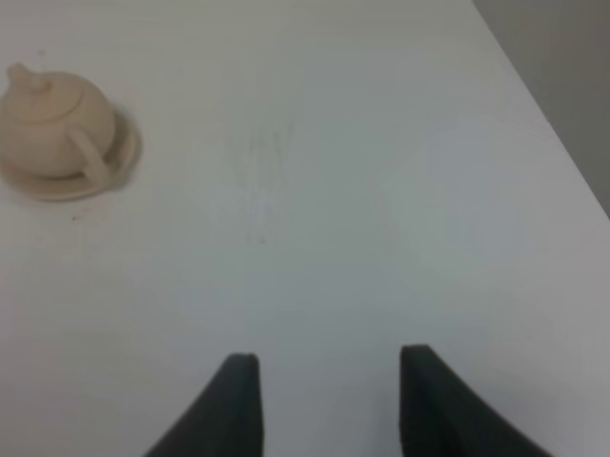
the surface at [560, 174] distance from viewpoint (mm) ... 483
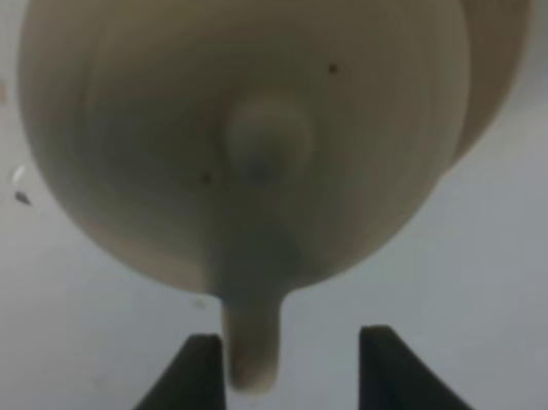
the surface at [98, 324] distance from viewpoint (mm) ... 204
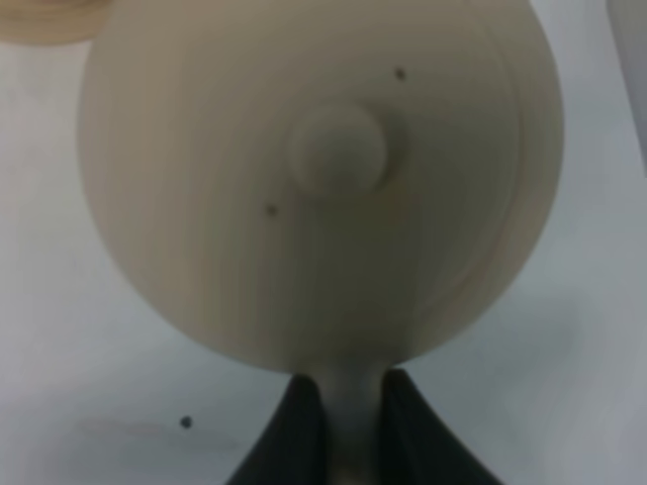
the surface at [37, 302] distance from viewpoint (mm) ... 162
